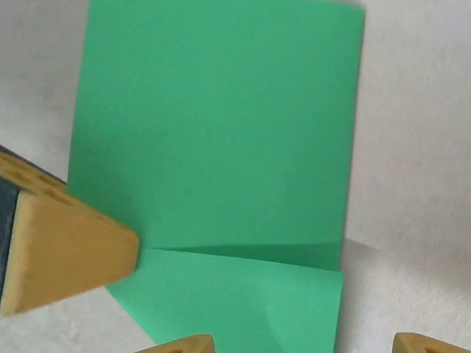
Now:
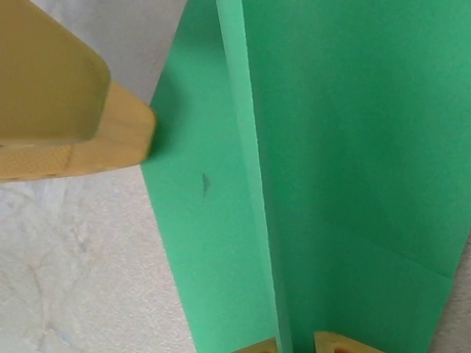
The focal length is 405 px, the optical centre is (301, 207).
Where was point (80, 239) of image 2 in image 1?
[71, 335]
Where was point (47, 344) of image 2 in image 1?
out of view
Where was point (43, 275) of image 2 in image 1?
out of view
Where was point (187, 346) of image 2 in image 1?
out of view
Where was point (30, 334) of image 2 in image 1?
out of view
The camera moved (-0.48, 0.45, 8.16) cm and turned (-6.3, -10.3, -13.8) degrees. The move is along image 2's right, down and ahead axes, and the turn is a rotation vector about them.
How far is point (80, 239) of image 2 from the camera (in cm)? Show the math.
Same point in image 1: (71, 335)
Lens distortion: small
With the camera's turn undone = (71, 335) rotated by (6.3, 10.3, 13.8) degrees = (146, 236)
Disparity in x = 146 - 80 = 66 px
Pixels from centre = 146 - 301 = -155 px
Depth = (focal length × move right - pixels from centre × move ahead) / disparity = (405 × (-0.48) - (-155) × 8.16) / 66 = (-194.4 - (-1264.8)) / 66 = 1070.4 / 66 = 16.2 cm
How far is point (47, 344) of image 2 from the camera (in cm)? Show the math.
Same point in image 1: out of view, so can't triangulate
Estimated depth ≈ 17.3 cm
